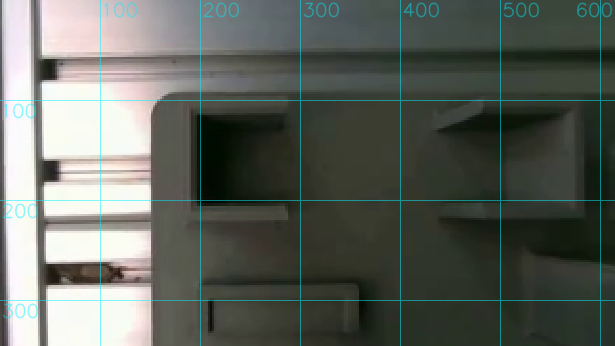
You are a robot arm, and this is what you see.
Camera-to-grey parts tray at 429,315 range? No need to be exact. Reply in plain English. Somewhere near 21 centimeters.
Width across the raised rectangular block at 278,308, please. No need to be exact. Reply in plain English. Best guess: 2 centimeters.
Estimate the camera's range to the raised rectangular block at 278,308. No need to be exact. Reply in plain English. That's 20 centimeters.
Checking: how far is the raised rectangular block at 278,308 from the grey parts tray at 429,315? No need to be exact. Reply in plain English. Just about 6 centimeters.
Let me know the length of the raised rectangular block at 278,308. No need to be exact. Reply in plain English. I'd say 6 centimeters.
